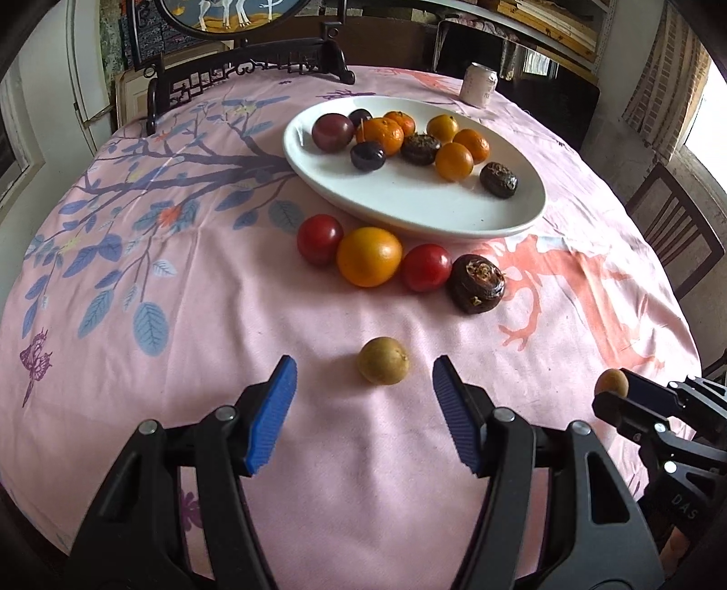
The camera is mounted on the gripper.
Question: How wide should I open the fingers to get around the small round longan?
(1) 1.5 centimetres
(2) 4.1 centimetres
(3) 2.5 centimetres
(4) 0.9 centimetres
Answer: 3

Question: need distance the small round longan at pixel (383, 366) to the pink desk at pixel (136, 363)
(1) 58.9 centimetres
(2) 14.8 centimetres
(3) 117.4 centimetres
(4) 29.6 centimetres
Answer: 2

